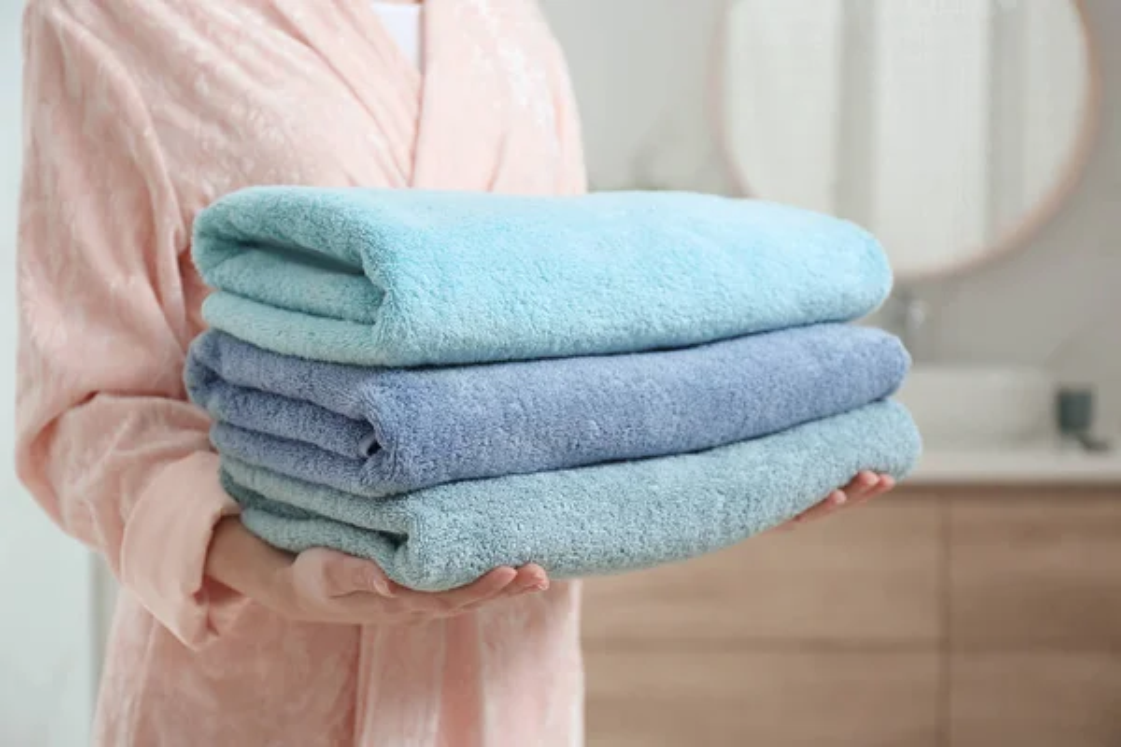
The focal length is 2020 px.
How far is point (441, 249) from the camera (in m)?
1.062
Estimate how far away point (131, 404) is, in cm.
123.1
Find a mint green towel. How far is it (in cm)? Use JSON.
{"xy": [520, 271], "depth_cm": 109.1}
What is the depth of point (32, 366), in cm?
124.3
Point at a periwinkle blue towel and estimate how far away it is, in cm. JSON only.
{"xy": [524, 408], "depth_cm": 108.7}
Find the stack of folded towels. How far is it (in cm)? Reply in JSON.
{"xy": [540, 372], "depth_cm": 110.9}
